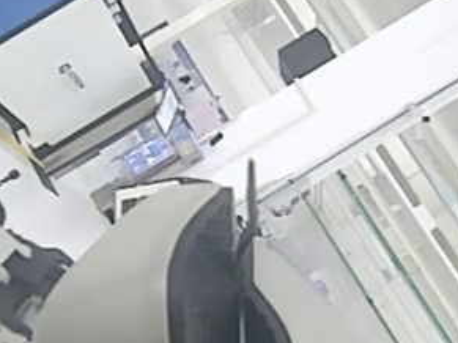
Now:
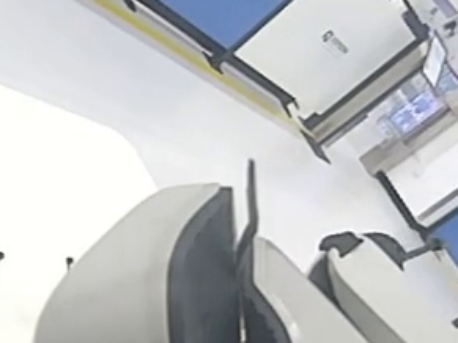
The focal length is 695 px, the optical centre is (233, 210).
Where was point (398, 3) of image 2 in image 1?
[137, 51]
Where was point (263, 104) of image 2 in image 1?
out of view
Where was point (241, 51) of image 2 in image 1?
out of view
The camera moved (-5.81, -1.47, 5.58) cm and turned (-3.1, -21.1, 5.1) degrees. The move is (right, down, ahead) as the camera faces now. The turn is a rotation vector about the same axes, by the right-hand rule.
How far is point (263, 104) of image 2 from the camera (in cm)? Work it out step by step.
In image 1: out of view, so can't triangulate
Depth by eye ~ 306.4 cm
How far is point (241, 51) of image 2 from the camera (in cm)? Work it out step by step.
In image 1: out of view, so can't triangulate
Depth by eye ~ 286.0 cm
